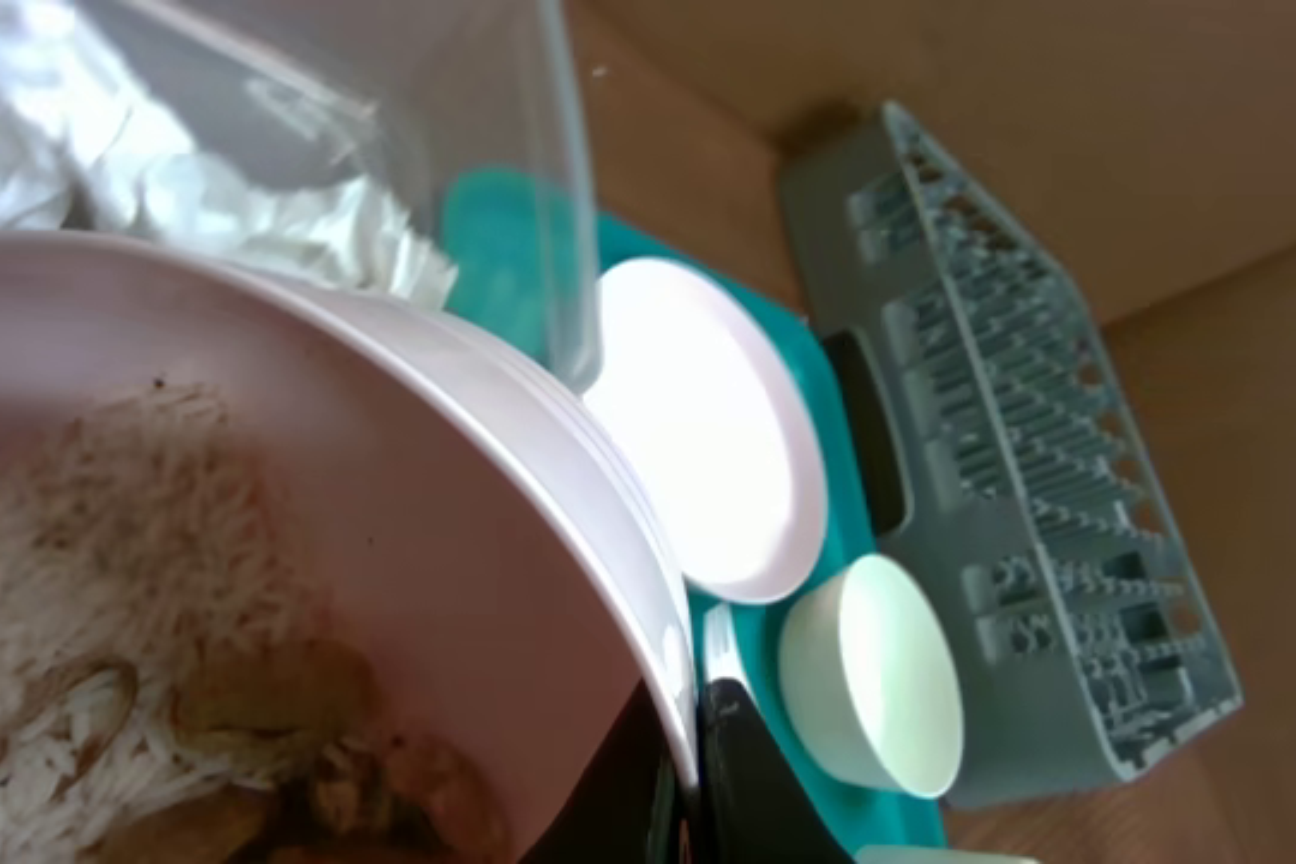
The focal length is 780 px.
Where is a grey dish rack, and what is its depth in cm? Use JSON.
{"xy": [1021, 517], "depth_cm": 47.6}
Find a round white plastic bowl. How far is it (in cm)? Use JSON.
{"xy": [898, 687], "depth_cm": 44.3}
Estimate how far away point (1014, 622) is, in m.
0.469
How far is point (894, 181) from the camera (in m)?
0.574
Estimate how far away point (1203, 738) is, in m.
0.941
